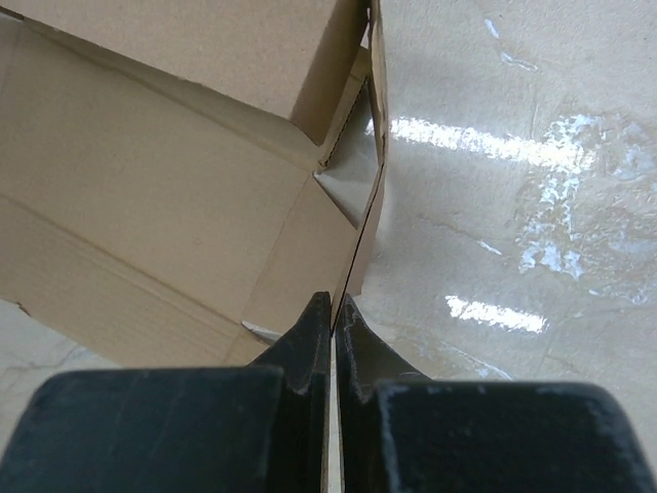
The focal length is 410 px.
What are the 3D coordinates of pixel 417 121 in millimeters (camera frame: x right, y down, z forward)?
(38, -62, 189)

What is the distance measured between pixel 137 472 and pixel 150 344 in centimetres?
22.2

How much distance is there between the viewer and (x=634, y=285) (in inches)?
7.44

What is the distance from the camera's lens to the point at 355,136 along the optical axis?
0.195m

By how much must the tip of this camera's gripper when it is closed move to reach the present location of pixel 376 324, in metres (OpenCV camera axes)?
(0.022, 0.019, 0.062)

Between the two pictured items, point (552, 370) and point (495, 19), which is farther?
point (552, 370)

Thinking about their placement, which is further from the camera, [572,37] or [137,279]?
[137,279]

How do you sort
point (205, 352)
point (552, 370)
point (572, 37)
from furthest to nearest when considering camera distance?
1. point (205, 352)
2. point (552, 370)
3. point (572, 37)

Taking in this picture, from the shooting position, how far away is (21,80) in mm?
209

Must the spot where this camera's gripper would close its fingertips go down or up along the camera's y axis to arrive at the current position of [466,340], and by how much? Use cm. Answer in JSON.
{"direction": "down", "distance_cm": 2.7}

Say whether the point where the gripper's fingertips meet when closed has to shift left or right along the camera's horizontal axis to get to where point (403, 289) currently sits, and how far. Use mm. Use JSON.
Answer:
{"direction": "right", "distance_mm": 36}

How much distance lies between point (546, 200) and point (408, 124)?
7.4cm

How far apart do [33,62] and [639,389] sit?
0.350 metres

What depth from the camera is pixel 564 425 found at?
0.031 meters

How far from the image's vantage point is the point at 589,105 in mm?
177

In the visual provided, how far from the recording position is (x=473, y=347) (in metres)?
0.206

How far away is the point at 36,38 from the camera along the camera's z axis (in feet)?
0.671

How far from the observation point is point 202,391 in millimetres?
33

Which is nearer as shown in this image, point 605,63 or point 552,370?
point 605,63

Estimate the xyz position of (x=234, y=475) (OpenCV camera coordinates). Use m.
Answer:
(-0.007, 0.016, 0.029)

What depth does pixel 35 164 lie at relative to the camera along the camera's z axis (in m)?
0.214

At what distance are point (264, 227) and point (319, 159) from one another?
4.5 centimetres

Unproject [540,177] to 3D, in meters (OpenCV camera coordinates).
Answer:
(0.095, -0.035, 0.186)

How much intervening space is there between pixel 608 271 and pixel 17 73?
0.313 metres

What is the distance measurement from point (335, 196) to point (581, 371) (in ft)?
0.497

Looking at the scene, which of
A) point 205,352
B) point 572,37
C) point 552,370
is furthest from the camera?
point 205,352

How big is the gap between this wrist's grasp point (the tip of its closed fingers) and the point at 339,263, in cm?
5.7
